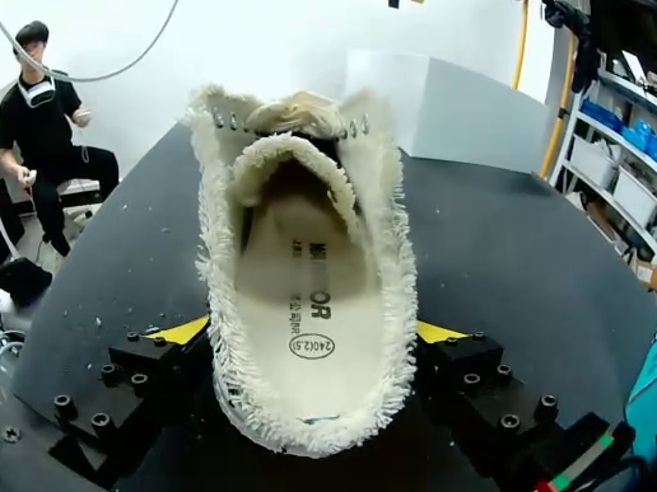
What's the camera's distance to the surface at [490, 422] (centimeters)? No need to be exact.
5
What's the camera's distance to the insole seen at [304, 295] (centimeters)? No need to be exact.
12
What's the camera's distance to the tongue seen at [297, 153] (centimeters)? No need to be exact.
11
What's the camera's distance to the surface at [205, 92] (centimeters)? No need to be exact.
9
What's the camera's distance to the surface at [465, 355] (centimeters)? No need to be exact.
7
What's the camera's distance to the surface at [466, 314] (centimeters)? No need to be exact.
15
